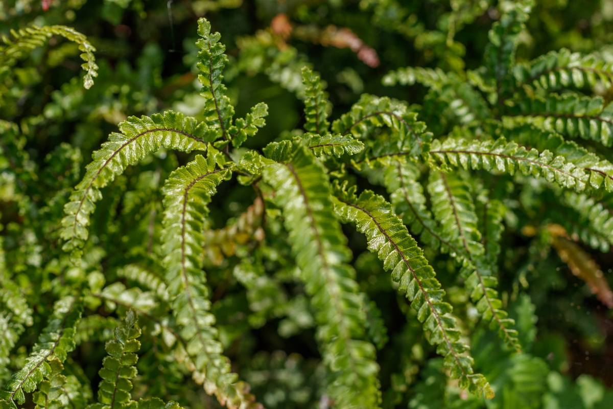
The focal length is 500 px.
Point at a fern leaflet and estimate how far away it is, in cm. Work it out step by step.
Position in the image: (411, 280)
Edge pixels: (353, 188), (489, 398)
Apparent size = √((489 - 353)² + (398 - 188)²) = 250 px
Actual size ≈ 11.5 cm
Distance from the camera = focal length · actual size / apparent size = 500 · 11.5 / 250 = 23.0 cm
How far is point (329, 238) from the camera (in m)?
0.185
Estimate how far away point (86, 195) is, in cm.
22.7
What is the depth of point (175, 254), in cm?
20.5
